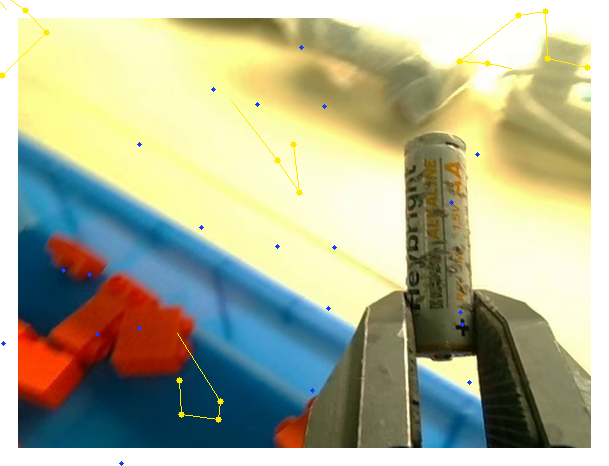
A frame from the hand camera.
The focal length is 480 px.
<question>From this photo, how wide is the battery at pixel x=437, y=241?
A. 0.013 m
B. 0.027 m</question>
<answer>A</answer>
